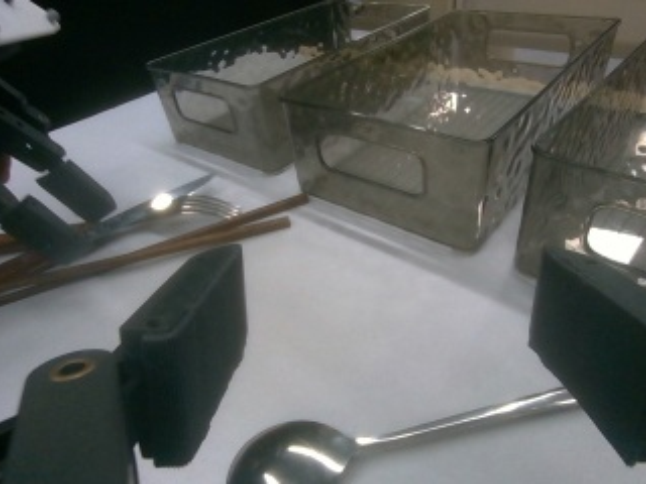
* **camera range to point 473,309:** 23.2cm
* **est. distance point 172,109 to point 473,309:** 33.5cm
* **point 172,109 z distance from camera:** 42.3cm
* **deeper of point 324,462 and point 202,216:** point 202,216
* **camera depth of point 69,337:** 26.0cm
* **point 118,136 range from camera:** 48.3cm
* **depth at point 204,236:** 31.4cm
